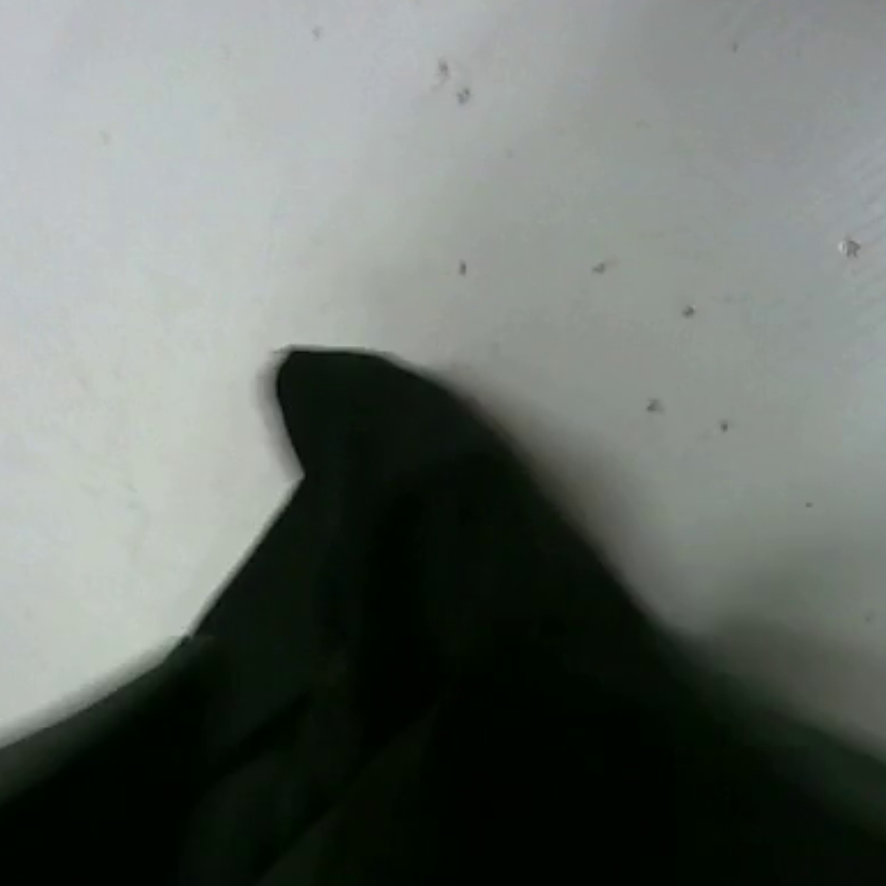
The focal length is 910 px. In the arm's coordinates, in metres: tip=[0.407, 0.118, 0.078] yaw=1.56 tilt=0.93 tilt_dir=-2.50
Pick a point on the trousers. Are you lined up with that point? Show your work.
Trousers: at (414, 731)
Going straight down, the gripper lands at: (599, 588)
Gap right in the image ≈ -0.030 m
Gap up in the image ≈ -0.030 m
Image right, in the arm's axes = (cos(yaw), sin(yaw)) = (cos(1.56), sin(1.56)) = (0.011, 1.000)
Image up, in the arm's axes = (-sin(yaw), cos(yaw)) = (-1.000, 0.011)
Move = gap right * image right + gap up * image up = -0.030 * (0.011, 1.000) + (-0.030) * (-1.000, 0.011) = (0.030, -0.030) m
Goal = tip + move = (0.407, 0.118) + (0.030, -0.030) = (0.437, 0.088) m
Length of the move = sqrt(0.030^2 + (-0.030)^2) = 0.042 m
Lined up (within 0.02 m)? 0.042 >= 0.02, so no
